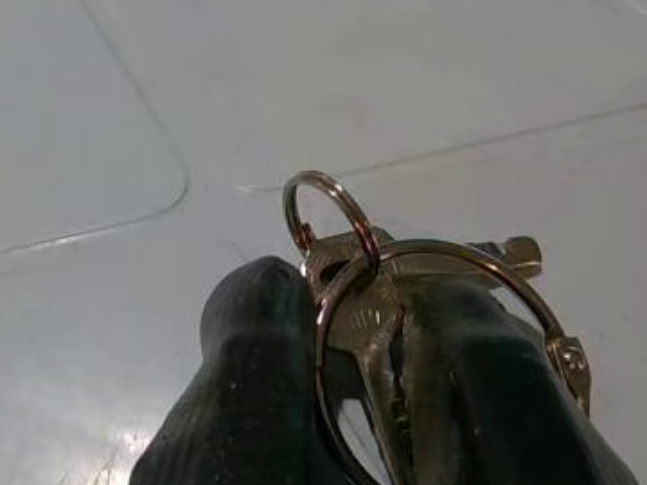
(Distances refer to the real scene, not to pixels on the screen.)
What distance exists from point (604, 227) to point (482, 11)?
0.228ft

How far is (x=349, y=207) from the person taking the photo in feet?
0.430

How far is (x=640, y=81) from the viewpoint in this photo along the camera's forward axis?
17.3 centimetres

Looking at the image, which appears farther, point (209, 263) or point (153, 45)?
point (153, 45)

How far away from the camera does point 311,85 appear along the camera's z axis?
0.515ft

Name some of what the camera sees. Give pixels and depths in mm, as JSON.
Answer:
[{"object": "keys", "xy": [374, 315], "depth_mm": 110}]

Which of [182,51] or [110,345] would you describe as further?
[182,51]

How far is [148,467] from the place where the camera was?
0.067m

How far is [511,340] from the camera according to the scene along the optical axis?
77mm

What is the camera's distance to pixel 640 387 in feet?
0.380

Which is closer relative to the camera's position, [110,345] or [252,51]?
[110,345]

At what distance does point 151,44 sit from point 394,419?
10.5cm

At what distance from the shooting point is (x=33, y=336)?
0.366ft

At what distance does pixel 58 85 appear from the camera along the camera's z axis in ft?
0.492

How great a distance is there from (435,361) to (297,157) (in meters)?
0.072

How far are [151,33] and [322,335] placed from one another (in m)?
0.093

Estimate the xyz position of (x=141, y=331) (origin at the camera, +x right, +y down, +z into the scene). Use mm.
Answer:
(-29, 14, 114)

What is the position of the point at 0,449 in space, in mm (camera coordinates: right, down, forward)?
(-45, 29, 99)
